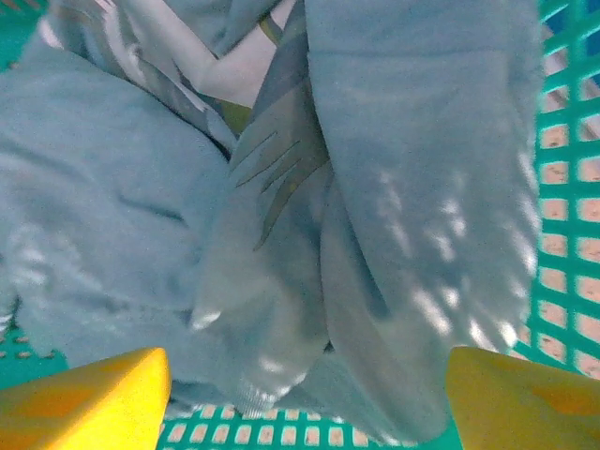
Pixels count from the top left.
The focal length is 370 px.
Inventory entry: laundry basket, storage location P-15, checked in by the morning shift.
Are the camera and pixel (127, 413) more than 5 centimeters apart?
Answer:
yes
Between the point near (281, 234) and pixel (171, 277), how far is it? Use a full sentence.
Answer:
As the crow flies, pixel (171, 277) to the point near (281, 234) is 5.7 centimeters.
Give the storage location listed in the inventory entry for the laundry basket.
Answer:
The storage location listed is P-15.
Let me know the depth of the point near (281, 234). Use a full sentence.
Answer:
The distance from the camera to the point near (281, 234) is 12.1 centimeters.
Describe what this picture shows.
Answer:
Crumpled blue-grey fabric lies in a green plastic basket with square holes, with two yellow gripper fingertips at the bottom corners.
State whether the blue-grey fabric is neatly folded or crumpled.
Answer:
The blue-grey fabric is crumpled.
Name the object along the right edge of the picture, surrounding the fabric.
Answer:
A green plastic basket
